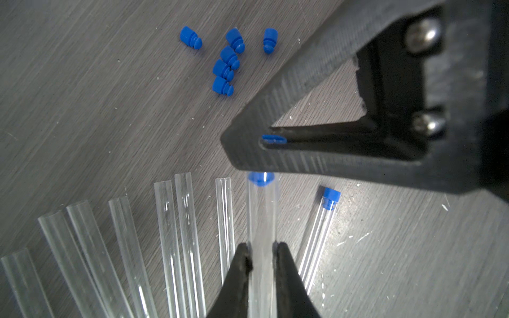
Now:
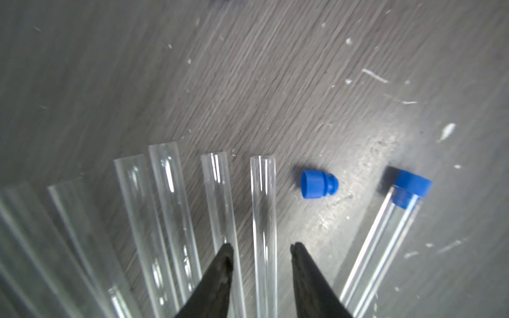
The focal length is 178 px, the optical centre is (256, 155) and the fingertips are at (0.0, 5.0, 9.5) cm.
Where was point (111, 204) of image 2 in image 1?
[143, 215]
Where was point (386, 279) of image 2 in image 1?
[327, 263]
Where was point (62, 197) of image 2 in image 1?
[115, 208]
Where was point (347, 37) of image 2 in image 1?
[289, 115]
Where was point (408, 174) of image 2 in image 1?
[328, 189]
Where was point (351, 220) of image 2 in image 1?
[301, 220]
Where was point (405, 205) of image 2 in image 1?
[328, 207]
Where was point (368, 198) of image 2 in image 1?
[310, 205]
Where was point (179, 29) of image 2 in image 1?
[199, 110]
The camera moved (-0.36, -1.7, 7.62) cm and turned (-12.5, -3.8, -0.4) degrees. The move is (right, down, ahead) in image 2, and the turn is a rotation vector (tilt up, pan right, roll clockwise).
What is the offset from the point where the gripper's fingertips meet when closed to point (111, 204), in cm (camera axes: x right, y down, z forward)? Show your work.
In image 1: (143, 215)
Lens distortion: small
With the camera's turn undone = (143, 215) rotated by (12.5, 3.8, 0.4) degrees = (163, 172)
Shift in x = 163 - 111 = 52 px
Pixels from centre = 163 - 256 = -93 px
Depth = (focal length * move right - pixels from centre * move ahead) / shift = (178 * (-0.36) - (-93) * 7.62) / 52 = (-64.08 - (-708.66)) / 52 = 644.58 / 52 = 12.4 cm
Right of the camera: about -10.1 cm
Down from the camera: about 3.2 cm
From the fingertips = (right, down, depth) - fingertips = (-10.1, 3.2, 12.4) - (0.0, 5.0, 9.5) = (-10.1, -1.8, 2.9) cm
Between the fingers? no
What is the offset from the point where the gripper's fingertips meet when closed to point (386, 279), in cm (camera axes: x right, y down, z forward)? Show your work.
In image 1: (327, 263)
Lens distortion: small
With the camera's turn undone = (327, 263) rotated by (12.5, 3.8, 0.4) degrees = (333, 218)
Shift in y = 218 - 279 = -61 px
Pixels from centre = 218 - 155 = 63 px
Depth = (focal length * move down - pixels from centre * move ahead) / shift = (178 * (-1.7) - 63 * 7.62) / (-61) = (-302.6 - 480.06) / (-61) = -782.66 / (-61) = 12.8 cm
Right of the camera: about 9.4 cm
Down from the camera: about 8.4 cm
From the fingertips = (right, down, depth) - fingertips = (9.4, 8.4, 12.8) - (0.0, 5.0, 9.5) = (9.4, 3.4, 3.3) cm
Between the fingers? no
